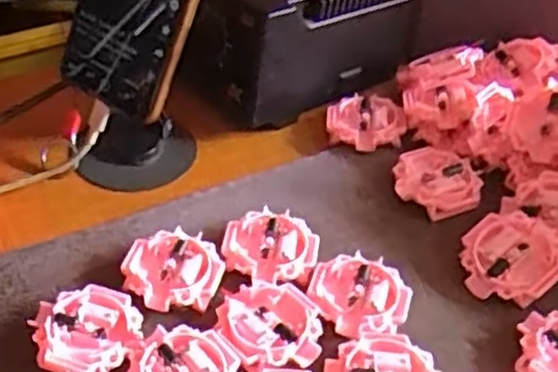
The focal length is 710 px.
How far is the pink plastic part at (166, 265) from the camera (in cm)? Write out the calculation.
Edge pixels: (119, 268), (225, 268)
True size ≈ 5.9 cm
Apparent size = 225 - 119 = 106 px
Depth = focal length × true size / apparent size = 710 × 5.9 / 106 = 39.5 cm
